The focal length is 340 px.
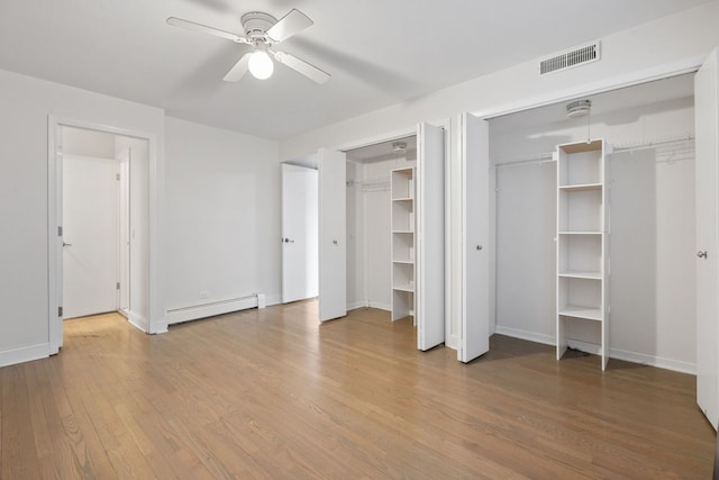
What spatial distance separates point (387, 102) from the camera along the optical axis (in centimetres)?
375

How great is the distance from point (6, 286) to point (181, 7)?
2855 millimetres

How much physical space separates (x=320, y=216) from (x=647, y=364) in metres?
3.54

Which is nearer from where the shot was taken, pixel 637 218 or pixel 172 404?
pixel 172 404

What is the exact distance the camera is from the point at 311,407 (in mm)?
2223

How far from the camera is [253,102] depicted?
3715 millimetres

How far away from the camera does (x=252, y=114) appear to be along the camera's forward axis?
4086mm

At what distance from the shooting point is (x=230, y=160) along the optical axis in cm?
484

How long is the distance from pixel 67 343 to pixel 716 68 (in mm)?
5537

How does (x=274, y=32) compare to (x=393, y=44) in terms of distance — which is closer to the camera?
(x=274, y=32)

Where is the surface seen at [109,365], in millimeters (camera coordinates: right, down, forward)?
(-2136, 1075, 2920)

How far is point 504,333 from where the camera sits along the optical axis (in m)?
3.82

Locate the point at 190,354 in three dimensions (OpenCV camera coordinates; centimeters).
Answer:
(-158, 107, 319)

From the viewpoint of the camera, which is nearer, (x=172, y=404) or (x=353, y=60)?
(x=172, y=404)

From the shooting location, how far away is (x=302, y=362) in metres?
2.99

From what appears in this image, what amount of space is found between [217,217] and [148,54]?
7.67 ft

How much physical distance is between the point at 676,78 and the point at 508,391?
2.51 metres

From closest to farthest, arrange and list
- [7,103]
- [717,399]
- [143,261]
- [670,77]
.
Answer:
[717,399] < [670,77] < [7,103] < [143,261]

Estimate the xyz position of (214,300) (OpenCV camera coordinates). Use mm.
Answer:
(-1971, 822, 4629)

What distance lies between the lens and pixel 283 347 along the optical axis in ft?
11.0

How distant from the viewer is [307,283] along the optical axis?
220 inches

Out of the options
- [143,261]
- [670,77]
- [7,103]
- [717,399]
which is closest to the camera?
[717,399]

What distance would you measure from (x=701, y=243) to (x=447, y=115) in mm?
2156
